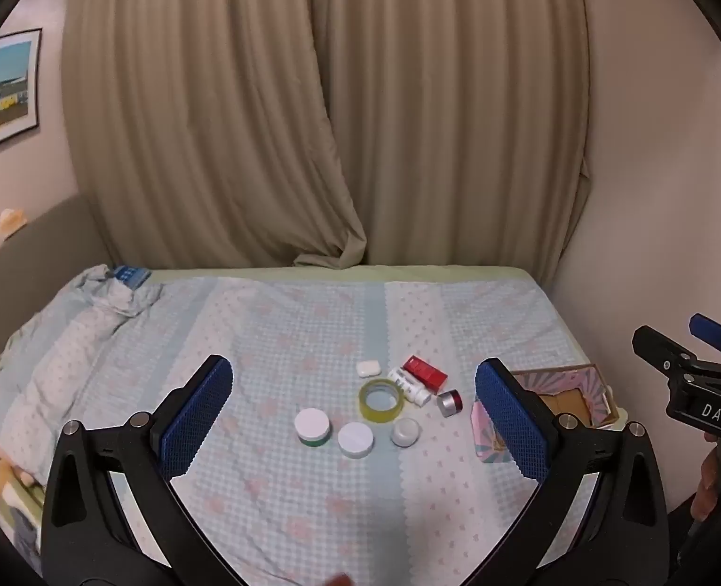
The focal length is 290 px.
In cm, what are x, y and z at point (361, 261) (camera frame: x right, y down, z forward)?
(0.4, -12.3, 112.9)

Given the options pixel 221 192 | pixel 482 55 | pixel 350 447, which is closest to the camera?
pixel 350 447

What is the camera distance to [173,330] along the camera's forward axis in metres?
0.804

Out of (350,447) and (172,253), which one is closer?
(350,447)

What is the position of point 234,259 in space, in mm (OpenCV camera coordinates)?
(-524, -135, 1123)

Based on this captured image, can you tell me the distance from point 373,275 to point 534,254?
0.684m

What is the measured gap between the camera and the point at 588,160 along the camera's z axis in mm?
703

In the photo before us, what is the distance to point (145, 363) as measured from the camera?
676mm

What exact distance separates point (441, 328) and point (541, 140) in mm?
732

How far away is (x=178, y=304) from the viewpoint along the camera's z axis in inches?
36.14

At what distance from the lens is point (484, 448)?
492 mm

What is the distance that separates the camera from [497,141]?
792 mm

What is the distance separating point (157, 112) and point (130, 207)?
0.479 metres

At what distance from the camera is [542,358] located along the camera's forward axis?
671mm

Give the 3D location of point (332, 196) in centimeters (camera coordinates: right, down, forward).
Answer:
(-9.2, -32.0, 91.9)

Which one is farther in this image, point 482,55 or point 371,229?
point 371,229

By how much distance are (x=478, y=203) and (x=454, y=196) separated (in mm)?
108

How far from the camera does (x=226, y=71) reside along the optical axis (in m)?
0.667

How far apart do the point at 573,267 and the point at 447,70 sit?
0.859 meters

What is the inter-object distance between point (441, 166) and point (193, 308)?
0.990 meters

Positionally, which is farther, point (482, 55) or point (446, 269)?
point (446, 269)

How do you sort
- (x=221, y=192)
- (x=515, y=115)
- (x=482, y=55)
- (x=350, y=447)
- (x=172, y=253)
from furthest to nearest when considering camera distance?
(x=172, y=253) → (x=221, y=192) → (x=515, y=115) → (x=482, y=55) → (x=350, y=447)

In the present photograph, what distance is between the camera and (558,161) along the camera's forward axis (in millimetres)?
779
